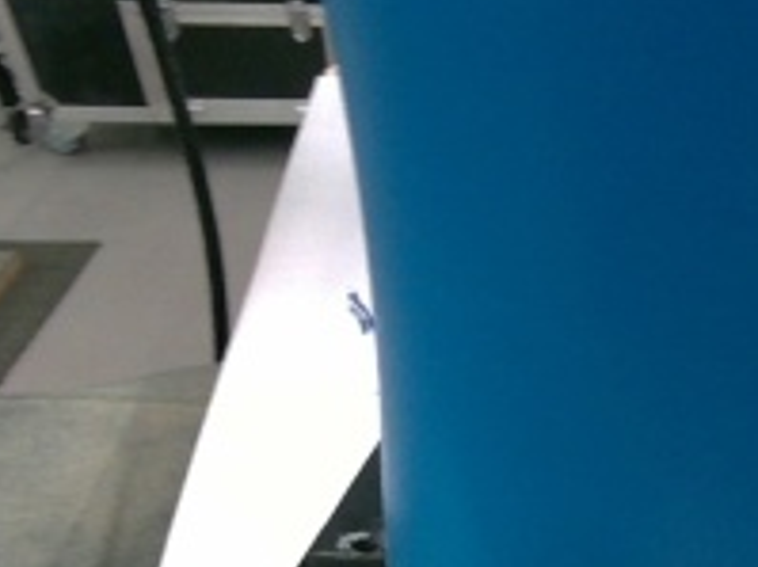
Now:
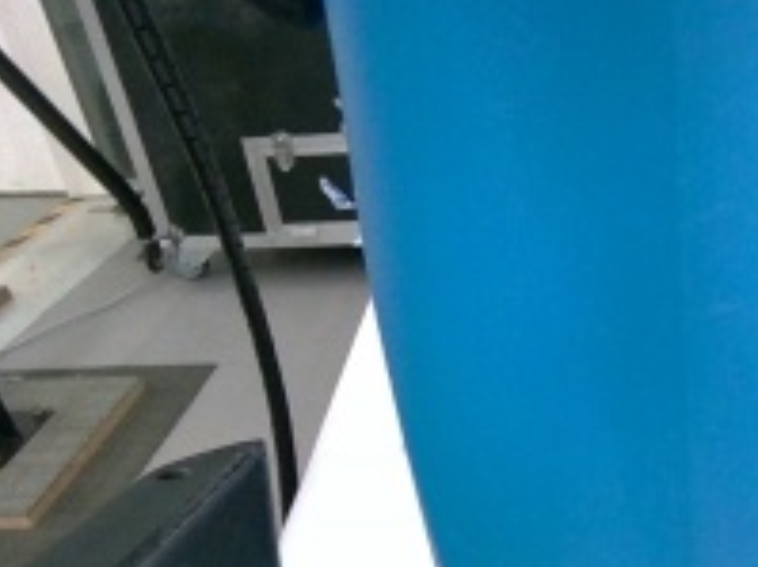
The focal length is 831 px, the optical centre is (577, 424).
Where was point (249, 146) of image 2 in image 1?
[129, 9]
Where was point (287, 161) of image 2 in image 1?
[171, 30]
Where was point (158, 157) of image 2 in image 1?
[24, 16]
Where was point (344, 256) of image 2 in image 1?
[233, 138]
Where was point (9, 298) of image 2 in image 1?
out of view
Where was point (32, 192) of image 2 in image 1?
out of view
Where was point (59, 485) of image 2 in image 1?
out of view
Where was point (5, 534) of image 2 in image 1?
out of view
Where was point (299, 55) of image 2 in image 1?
out of view
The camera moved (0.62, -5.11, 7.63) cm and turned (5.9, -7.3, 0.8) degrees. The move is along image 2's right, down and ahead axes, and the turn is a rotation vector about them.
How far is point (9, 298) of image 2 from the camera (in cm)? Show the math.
In image 1: out of view, so can't triangulate
Depth by eye ≈ 200.8 cm
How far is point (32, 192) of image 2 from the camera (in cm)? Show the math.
In image 1: out of view, so can't triangulate
Depth by eye ≈ 262.3 cm
